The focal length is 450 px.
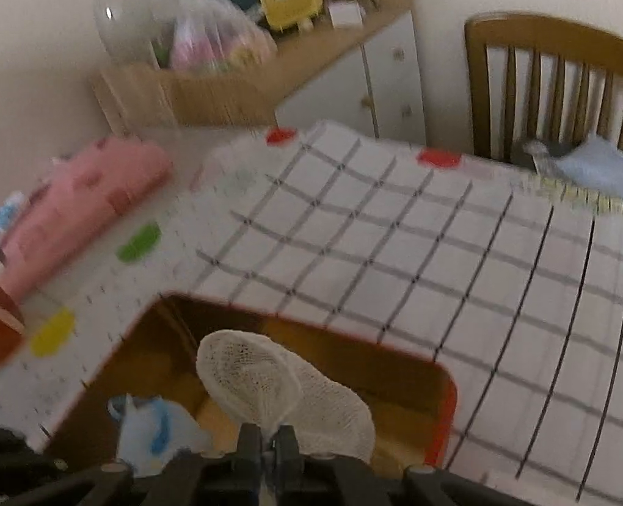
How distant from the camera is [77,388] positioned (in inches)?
11.86

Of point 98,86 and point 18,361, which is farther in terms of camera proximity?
point 98,86

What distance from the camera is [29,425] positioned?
0.924 ft

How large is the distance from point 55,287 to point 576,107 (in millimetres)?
971

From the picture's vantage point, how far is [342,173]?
1.369 feet

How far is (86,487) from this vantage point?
70 millimetres

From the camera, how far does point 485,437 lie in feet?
0.736

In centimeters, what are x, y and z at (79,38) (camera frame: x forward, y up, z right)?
(63.8, 38.1, -37.3)

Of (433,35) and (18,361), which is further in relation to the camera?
(433,35)

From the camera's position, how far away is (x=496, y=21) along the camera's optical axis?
30.80 inches

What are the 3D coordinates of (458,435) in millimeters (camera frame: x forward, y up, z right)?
(229, -98, 84)

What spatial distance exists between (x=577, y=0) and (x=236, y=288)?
2.971ft

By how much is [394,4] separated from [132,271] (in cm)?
82.8

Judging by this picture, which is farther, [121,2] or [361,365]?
[121,2]

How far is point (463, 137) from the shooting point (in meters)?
1.085

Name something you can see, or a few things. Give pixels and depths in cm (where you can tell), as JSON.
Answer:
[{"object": "mask", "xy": [156, 432]}, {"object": "box", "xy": [440, 420], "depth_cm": 17.7}, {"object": "cream mesh cloth", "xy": [272, 389]}]

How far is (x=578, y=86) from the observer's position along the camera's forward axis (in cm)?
78.9

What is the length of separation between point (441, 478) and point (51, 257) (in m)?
0.457
